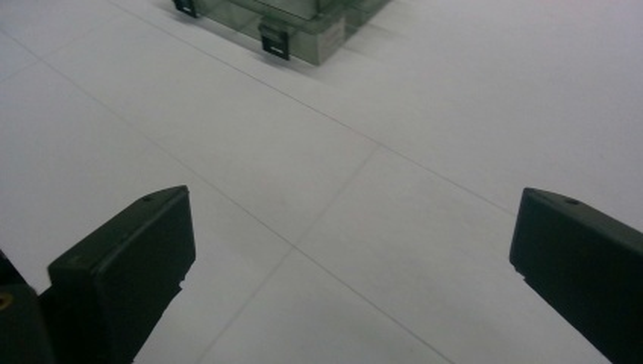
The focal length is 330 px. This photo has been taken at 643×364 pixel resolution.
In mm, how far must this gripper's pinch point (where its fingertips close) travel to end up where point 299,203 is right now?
99

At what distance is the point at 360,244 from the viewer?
0.631 feet

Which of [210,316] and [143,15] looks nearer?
[210,316]

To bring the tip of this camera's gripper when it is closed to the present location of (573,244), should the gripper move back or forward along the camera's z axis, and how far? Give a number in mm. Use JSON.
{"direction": "back", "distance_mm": 39}

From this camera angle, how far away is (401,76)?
0.264 metres

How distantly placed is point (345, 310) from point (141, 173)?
6.44 inches

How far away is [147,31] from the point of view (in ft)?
1.037

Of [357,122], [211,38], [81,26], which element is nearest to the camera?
[357,122]

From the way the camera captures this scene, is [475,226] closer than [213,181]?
Yes

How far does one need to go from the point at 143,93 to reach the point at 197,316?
0.624ft

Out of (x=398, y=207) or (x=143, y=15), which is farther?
(x=143, y=15)

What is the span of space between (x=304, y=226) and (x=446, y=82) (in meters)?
0.162

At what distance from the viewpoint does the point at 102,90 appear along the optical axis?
0.274m

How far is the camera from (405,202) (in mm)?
205

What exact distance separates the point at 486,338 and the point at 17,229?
28.3 cm

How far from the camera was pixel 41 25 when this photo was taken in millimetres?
330

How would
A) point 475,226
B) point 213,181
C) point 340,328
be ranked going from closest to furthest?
point 340,328 → point 475,226 → point 213,181

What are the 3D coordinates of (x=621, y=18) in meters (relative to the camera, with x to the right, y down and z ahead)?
(0.264, -0.143, 0.289)

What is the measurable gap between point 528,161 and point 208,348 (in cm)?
22.3

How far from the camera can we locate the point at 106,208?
21.3 cm

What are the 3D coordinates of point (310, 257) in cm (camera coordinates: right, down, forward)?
(-0.6, 4.3, 19.0)

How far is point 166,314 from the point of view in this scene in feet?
0.575

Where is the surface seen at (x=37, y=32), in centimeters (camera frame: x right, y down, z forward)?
(-28.0, -14.7, 32.3)

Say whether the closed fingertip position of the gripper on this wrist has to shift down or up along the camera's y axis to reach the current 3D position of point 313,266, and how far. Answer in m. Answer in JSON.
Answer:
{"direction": "down", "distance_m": 0.041}

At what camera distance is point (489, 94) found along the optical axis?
0.816 feet

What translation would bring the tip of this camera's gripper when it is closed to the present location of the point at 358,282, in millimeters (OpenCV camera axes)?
(12, 49, 68)

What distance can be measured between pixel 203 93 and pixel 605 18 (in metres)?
0.354
